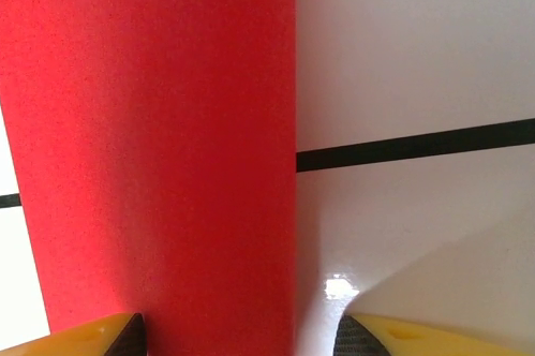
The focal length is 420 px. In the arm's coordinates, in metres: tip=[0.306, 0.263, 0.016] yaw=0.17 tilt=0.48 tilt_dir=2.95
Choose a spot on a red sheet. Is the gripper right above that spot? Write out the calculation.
Red sheet: pixel (140, 31)
Going straight down, the gripper lands at: (253, 321)
Error right in the picture ≈ -0.023 m
Error up in the picture ≈ 0.064 m
Picture right, in the arm's axes = (cos(yaw), sin(yaw)) = (cos(0.17), sin(0.17)) = (0.986, 0.169)
Picture up, in the arm's axes = (-sin(yaw), cos(yaw)) = (-0.169, 0.986)
Move = error right * picture right + error up * picture up = -0.023 * (0.986, 0.169) + 0.064 * (-0.169, 0.986) = (-0.033, 0.059) m
Goal = tip + move = (0.306, 0.263) + (-0.033, 0.059) = (0.273, 0.322) m
Length of the move = sqrt((-0.033)^2 + 0.059^2) = 0.068 m
Lined up (within 0.02 m)? 0.068 >= 0.02, so no
